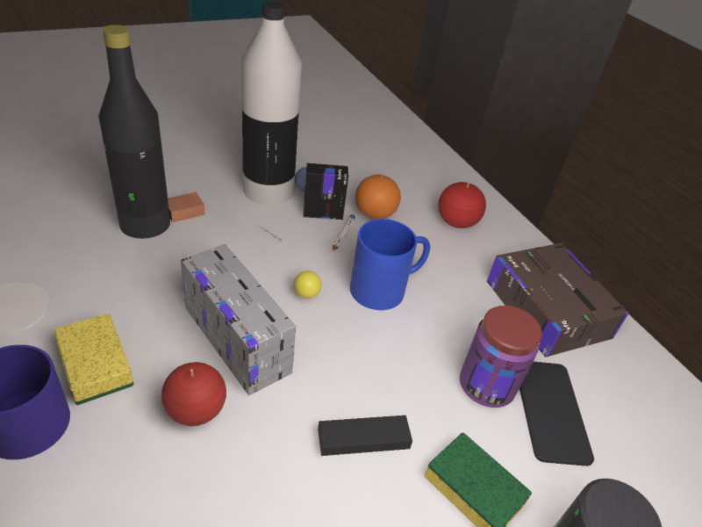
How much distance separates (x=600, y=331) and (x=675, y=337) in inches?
65.22

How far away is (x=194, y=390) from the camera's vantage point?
0.628m

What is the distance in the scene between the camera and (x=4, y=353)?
2.033ft

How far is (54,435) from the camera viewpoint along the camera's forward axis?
2.051ft

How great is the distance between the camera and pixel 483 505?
1.983ft

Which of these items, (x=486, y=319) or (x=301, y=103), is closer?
(x=486, y=319)

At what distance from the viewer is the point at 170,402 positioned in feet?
2.063

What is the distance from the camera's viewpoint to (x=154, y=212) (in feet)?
2.850

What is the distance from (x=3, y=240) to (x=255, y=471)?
525 millimetres

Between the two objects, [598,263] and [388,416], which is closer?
[388,416]

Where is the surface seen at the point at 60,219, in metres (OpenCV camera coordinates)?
(-0.447, -0.068, 0.900)

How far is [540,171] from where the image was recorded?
2301 millimetres

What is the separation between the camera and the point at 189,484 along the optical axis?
0.615m

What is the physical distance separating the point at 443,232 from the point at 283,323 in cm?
40.7

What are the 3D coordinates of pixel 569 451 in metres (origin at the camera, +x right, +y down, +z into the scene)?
(0.256, 0.221, 0.687)

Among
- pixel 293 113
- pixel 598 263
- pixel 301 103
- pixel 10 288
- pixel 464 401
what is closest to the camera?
pixel 464 401

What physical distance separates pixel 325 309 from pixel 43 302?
0.371 meters
